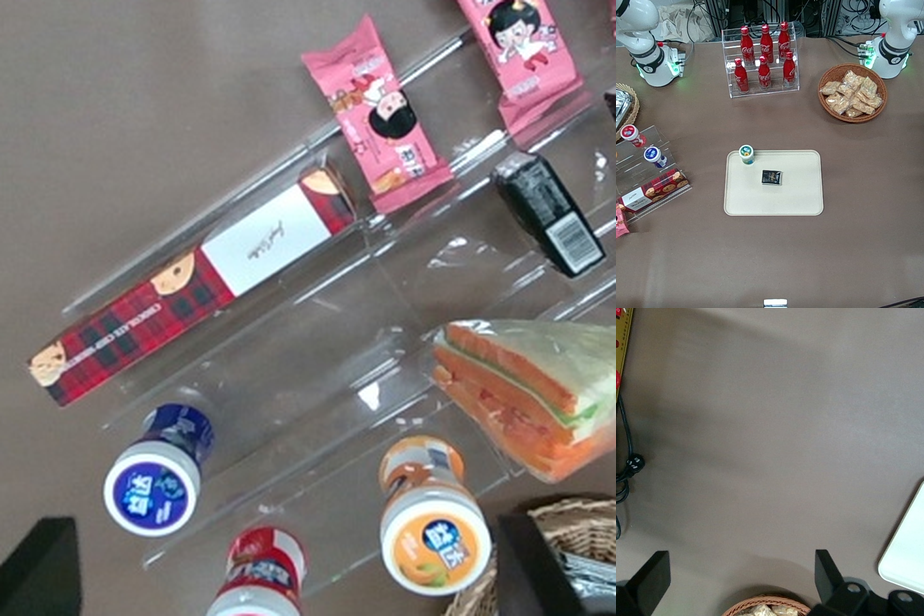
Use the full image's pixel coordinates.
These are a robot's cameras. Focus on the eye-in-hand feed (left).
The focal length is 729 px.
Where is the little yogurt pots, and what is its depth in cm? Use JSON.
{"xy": [294, 549], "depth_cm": 45.4}
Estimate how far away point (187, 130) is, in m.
0.556
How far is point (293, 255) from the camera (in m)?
0.462
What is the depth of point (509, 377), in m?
0.363
